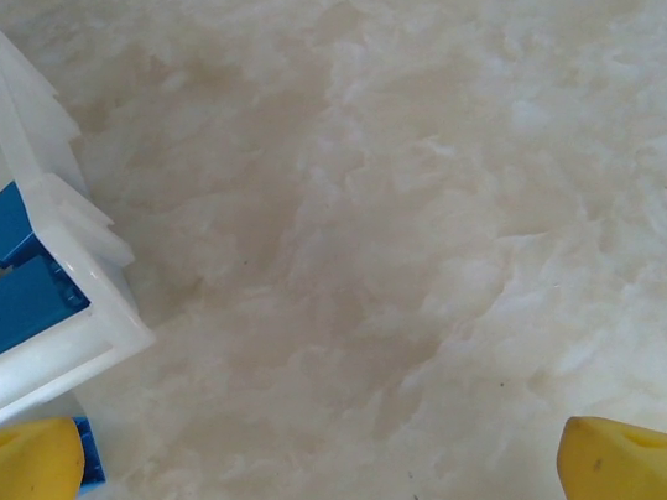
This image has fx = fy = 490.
What is the distance between the camera and the point at x=662, y=350, in inches? Just the number.
8.4
Say the depth of the white bin @ x=73, y=219. Give it in inches. Just the number.
7.4
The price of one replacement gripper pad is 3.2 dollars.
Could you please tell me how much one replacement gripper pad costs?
3.2 dollars
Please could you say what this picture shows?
It shows a robot gripper's view of a beige, marbled surface with part of a white container holding blue objects at the left.
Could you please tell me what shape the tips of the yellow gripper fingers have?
The yellow fingertips are blunt and rounded.
Compute the depth of the point at x=219, y=401 in camera coordinates. Give it in inches. Just the number.
8.8
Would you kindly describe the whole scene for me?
A pale, marble-patterned surface fills most of the view. At the left edge is part of a white plastic container with blue items inside, and a yellow gripper finger shows in each bottom corner, with a bit of another blue object near the left one.
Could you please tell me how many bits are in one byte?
Eight bits
The point at x=130, y=95 or the point at x=386, y=292, which one's closer?
point at x=386, y=292
